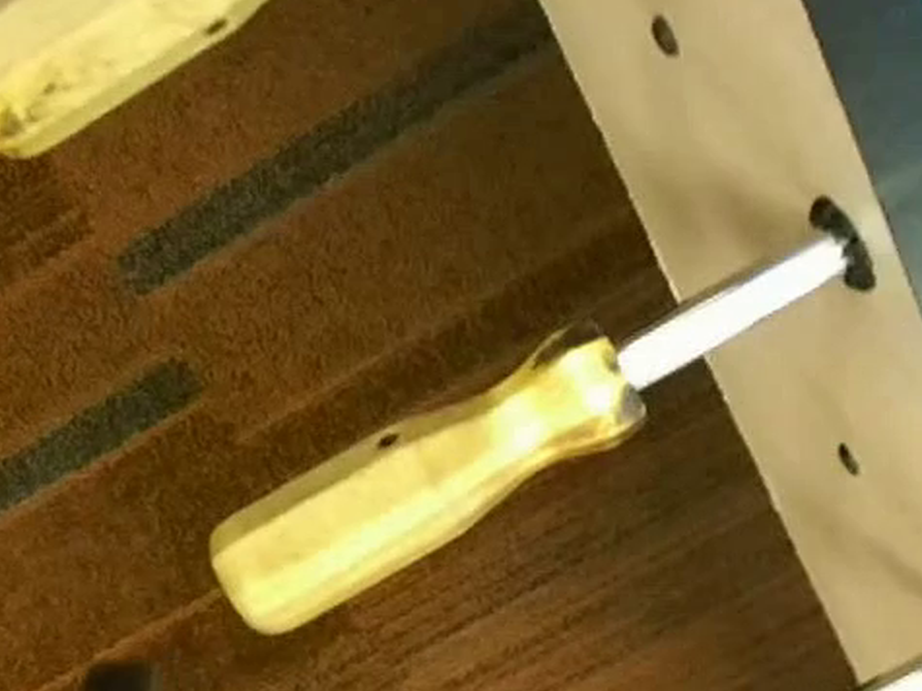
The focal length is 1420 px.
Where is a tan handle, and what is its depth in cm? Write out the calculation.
Pixel: (398, 495)
Endpoints: (228, 591), (620, 373)
Apparent span = sqrt((620 - 228)^2 + (591 - 373)^2) = 449 px
True span ≈ 12.3 cm
Depth = focal length * true span / apparent span = 1420 * 12.3 / 449 = 38.9 cm
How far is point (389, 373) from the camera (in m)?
1.237
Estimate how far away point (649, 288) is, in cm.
124.6
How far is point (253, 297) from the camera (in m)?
1.189
